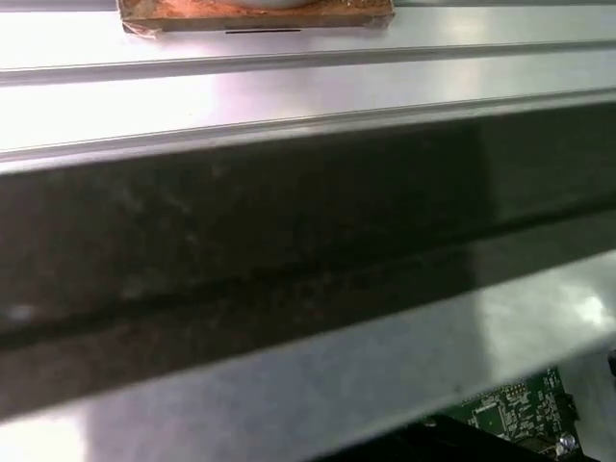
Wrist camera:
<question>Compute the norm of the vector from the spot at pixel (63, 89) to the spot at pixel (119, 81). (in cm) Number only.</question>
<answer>2.6</answer>
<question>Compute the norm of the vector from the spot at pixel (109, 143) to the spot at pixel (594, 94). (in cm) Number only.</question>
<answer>33.4</answer>
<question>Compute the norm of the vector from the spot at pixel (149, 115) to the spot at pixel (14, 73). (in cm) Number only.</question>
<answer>6.2</answer>
